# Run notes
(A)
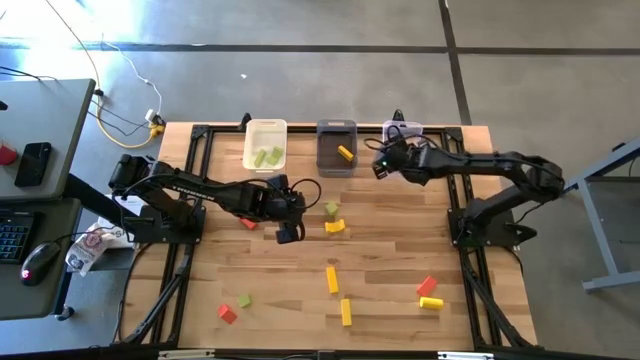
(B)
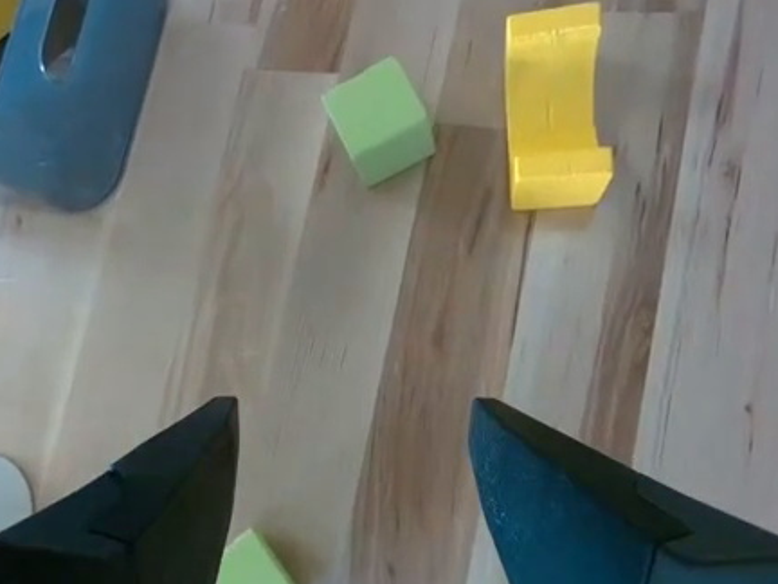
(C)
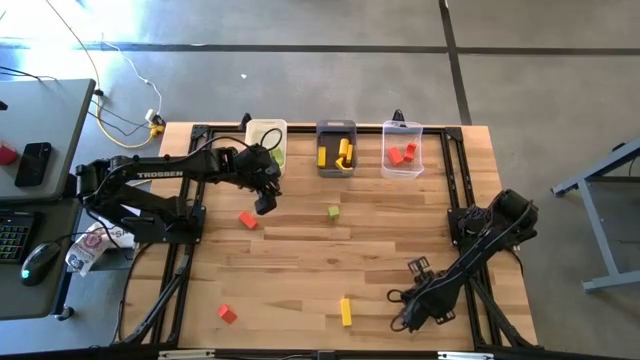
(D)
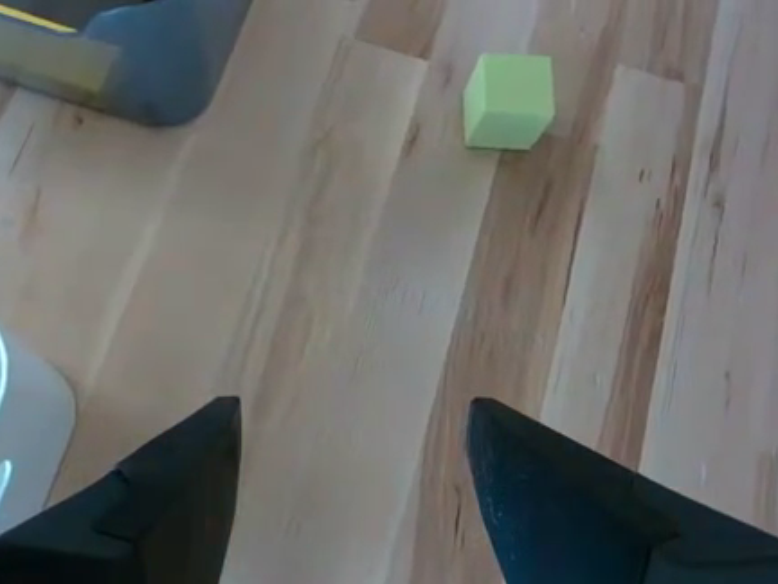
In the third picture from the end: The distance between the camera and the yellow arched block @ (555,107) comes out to 0.210 m.
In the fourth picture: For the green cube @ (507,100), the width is 0.038 m.
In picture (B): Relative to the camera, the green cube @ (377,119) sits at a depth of 0.208 m.
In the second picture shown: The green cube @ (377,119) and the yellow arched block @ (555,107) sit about 0.065 m from each other.
